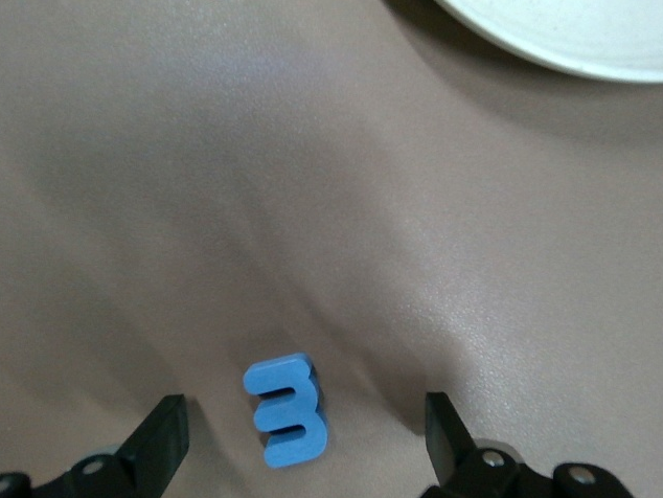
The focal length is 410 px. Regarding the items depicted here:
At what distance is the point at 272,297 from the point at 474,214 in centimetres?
7.9

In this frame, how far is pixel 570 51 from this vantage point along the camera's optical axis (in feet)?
0.408

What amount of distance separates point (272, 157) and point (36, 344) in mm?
111

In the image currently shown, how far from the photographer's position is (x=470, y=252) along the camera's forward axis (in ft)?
0.478

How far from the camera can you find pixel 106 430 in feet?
0.490

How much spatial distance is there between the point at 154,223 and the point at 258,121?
0.053 meters

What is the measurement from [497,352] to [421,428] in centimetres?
3.9

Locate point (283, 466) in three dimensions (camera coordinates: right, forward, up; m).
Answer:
(-0.017, 0.142, -0.077)

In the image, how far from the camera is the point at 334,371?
0.148 meters

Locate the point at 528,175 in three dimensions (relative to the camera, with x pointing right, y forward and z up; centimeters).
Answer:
(7.1, 14.5, 2.7)

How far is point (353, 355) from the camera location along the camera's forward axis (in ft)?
0.483

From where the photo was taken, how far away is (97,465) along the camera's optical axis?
4.06 inches

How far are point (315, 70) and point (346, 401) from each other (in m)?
0.120

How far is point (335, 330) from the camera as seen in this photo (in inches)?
5.79

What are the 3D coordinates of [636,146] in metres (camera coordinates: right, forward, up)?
(0.110, 0.144, 0.037)

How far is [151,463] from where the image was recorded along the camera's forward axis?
0.119 meters

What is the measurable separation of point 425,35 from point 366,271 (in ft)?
0.285

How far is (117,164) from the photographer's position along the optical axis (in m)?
0.146
